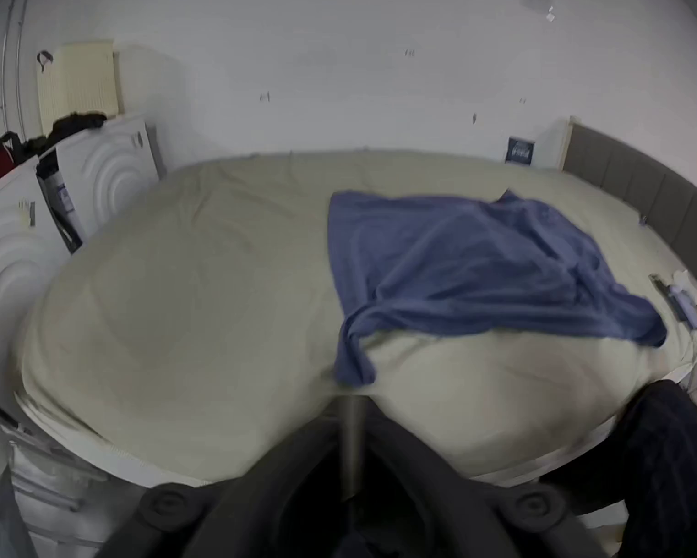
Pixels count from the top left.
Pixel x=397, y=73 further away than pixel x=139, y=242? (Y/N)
Y.
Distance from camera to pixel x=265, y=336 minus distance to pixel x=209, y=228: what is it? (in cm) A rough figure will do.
-24 cm.
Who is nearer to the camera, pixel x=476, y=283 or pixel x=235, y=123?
Pixel x=476, y=283.
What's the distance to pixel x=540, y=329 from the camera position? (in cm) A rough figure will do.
30 cm.
